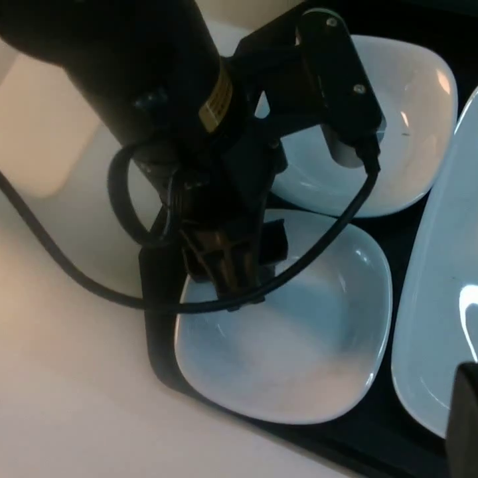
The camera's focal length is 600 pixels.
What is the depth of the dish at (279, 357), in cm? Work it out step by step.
True size: about 13.1 cm
Edges: (203, 395), (391, 295)
Size in pixels = sqrt((391 - 203)^2 + (395 - 295)^2) = 213 px
Depth = focal length * true size / size in pixels = 600 * 13.1 / 213 = 36.9 cm
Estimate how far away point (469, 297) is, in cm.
36.6
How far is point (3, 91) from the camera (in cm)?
48.7
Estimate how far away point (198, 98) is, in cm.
25.6
